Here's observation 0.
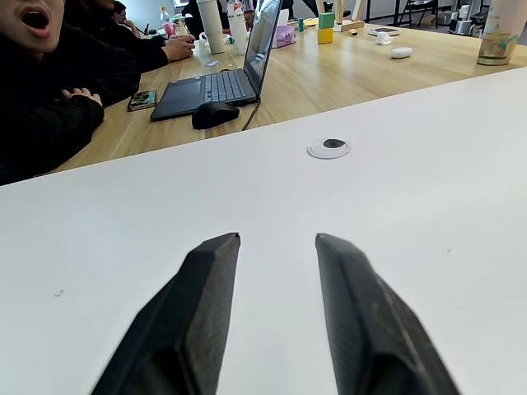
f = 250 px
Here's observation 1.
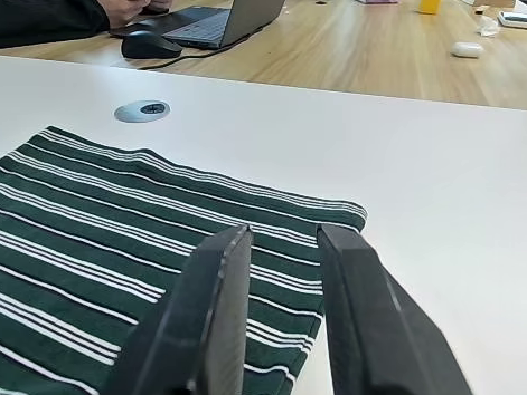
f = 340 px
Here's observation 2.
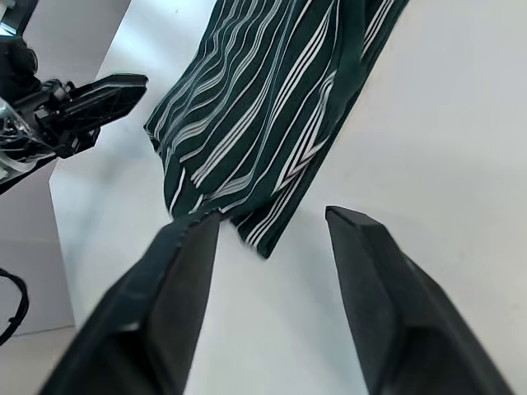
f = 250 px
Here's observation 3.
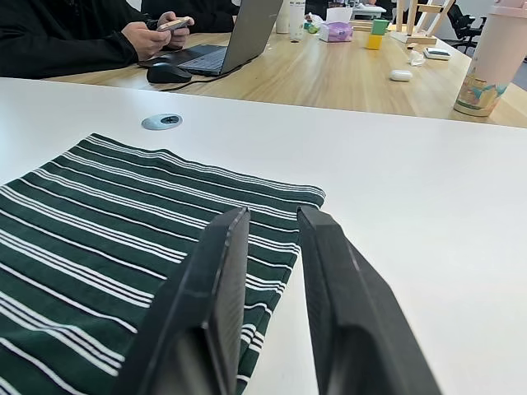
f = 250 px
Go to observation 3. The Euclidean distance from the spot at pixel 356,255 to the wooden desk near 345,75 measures 0.698 m.
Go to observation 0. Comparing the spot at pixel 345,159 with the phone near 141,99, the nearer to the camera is the spot at pixel 345,159.
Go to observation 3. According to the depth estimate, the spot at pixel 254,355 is 0.144 m from the camera.
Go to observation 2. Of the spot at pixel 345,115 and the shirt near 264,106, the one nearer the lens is the spot at pixel 345,115.
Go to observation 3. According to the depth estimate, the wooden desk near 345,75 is 0.641 m from the camera.
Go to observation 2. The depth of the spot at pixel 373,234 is 0.070 m.
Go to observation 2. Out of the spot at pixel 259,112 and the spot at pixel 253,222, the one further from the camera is the spot at pixel 259,112.
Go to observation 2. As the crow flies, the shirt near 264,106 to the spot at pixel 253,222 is 0.088 m.
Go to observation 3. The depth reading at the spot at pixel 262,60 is 0.737 m.
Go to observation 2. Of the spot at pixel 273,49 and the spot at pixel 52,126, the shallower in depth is the spot at pixel 273,49.
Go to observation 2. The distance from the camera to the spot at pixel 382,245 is 0.066 m.
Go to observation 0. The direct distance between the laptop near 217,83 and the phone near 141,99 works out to 0.202 m.
